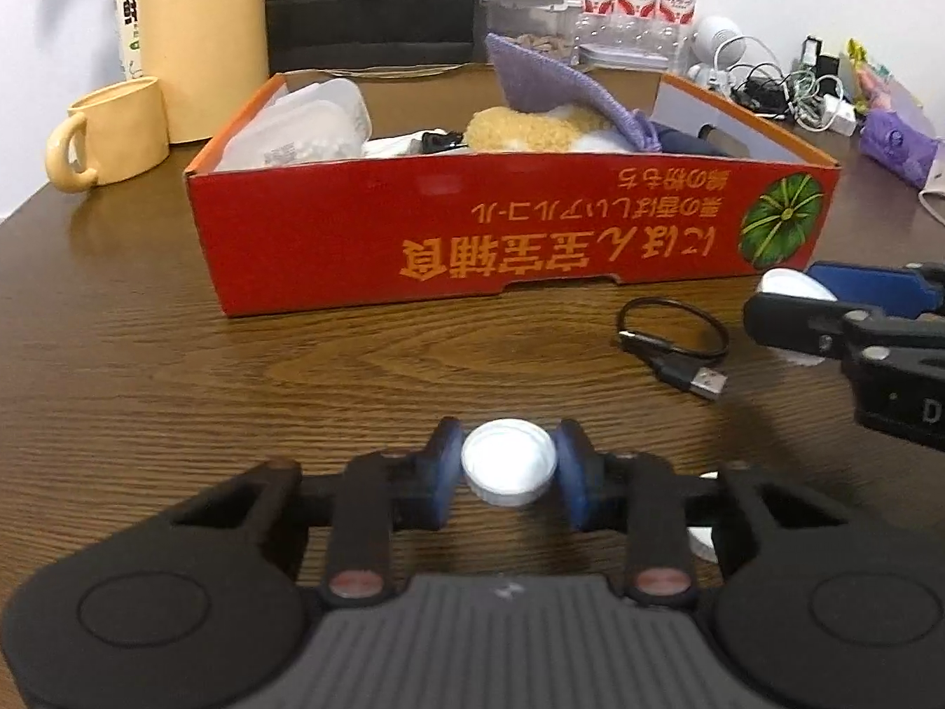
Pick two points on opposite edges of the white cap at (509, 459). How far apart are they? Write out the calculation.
Physical size ~ 2.7 cm
Edge pixels: (509, 418), (509, 508)
Size in pixels = 508 - 418 = 90 px
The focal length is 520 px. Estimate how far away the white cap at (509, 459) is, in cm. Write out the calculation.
Depth = focal length * physical size / size in pixels = 520 * 2.7 / 90 = 15.6 cm
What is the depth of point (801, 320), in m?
0.15
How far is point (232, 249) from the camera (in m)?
0.20
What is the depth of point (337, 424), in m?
0.17
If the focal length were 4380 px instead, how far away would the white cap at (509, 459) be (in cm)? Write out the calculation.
Depth = focal length * physical size / size in pixels = 4380 * 2.7 / 90 = 131.4 cm
